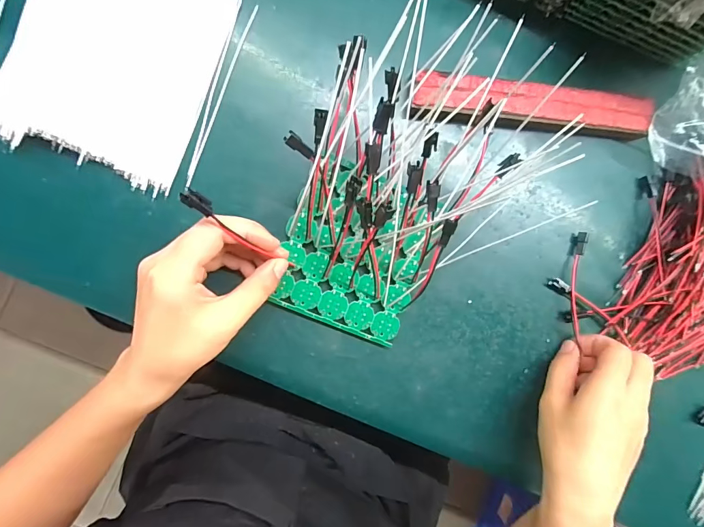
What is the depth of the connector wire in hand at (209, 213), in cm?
24.5
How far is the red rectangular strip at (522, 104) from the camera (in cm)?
30.4
